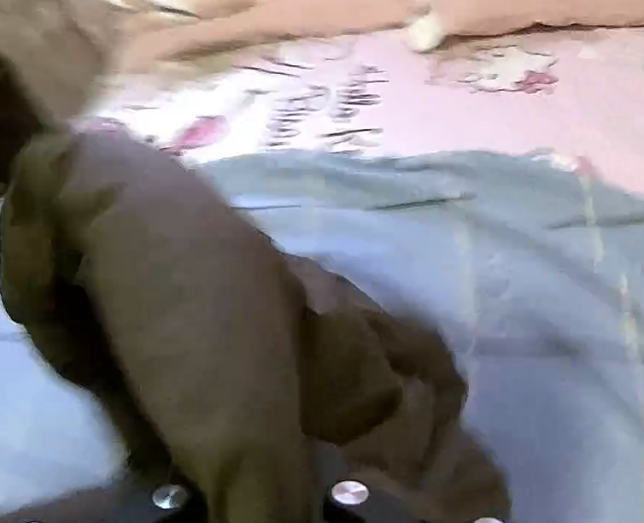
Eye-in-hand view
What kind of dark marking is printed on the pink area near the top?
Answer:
black lettering
depth of the spot at (106, 64)
Answer:
roughly 119.5 centimeters
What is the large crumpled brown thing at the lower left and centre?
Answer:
cloth
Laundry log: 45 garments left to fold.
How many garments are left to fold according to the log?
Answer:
45 garments
which one is more distant the spot located at (631, 330) or the pink cartoon-print sheet located at (486, 88)
Answer:
the pink cartoon-print sheet
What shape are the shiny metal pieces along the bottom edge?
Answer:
round
Looking at this photo, what's the depth of the spot at (299, 253)?
Answer:
roughly 45.3 centimeters
